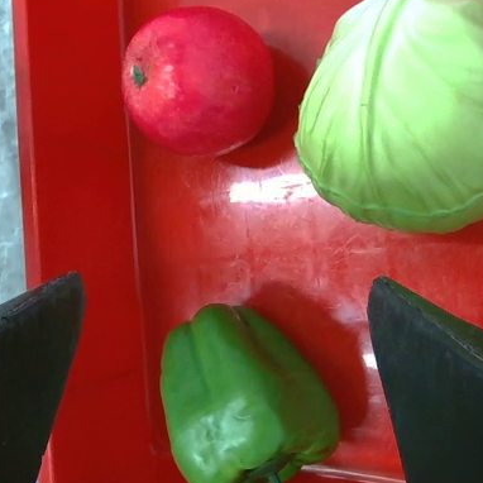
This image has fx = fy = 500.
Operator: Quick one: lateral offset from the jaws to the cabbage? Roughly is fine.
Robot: 7 centimetres to the right
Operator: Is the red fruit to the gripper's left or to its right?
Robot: left
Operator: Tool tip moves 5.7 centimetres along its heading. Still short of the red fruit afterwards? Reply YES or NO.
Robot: YES
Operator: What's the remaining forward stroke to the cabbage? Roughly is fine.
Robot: 6 centimetres
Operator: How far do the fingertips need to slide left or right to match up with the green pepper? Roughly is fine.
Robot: 1 centimetre to the right
